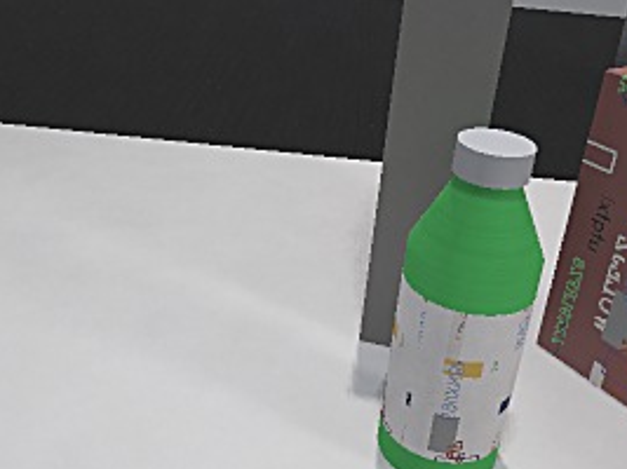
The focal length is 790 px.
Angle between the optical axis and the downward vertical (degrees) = 62
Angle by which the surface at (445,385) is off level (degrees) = 90
